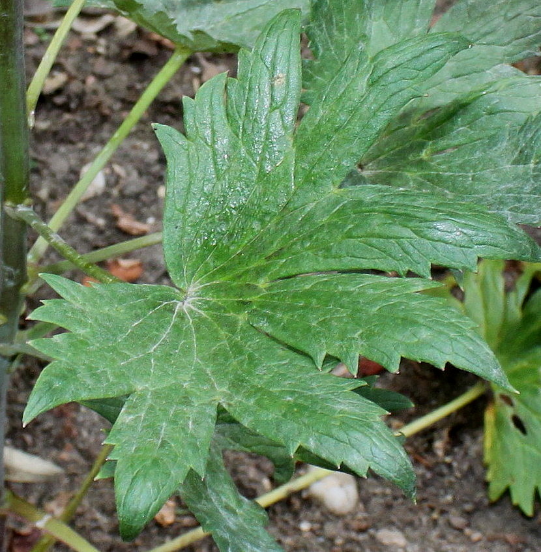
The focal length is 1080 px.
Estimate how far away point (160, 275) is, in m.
0.470
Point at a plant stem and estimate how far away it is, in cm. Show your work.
Pixel: (110, 148)
Endpoints: (28, 259), (184, 48)
Size in the image = sqrt((184 - 28)**2 + (259 - 48)**2) = 262 px
Actual size ~ 8.4 cm
Depth = focal length * actual size / size in the image = 1080 * 8.4 / 262 = 34.6 cm
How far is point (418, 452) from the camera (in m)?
0.451
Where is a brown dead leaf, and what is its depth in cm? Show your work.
Pixel: (129, 222)
Endpoints: (111, 209), (147, 233)
Size in the image = sqrt((147 - 111)**2 + (233 - 209)**2) = 43 px
Actual size ~ 1.9 cm
Depth = focal length * actual size / size in the image = 1080 * 1.9 / 43 = 47.7 cm
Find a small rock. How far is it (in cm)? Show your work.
Pixel: (336, 493)
Endpoints: (310, 485), (358, 500)
Size in the image = sqrt((358 - 310)**2 + (500 - 485)**2) = 50 px
Actual size ~ 2.0 cm
Depth = focal length * actual size / size in the image = 1080 * 2.0 / 50 = 43.2 cm
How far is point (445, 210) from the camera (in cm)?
29.5
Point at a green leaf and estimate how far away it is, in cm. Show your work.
Pixel: (193, 384)
Endpoints: (34, 343), (402, 450)
Size in the image = sqrt((402 - 34)**2 + (450 - 343)**2) = 383 px
Actual size ~ 9.9 cm
Depth = focal length * actual size / size in the image = 1080 * 9.9 / 383 = 27.9 cm
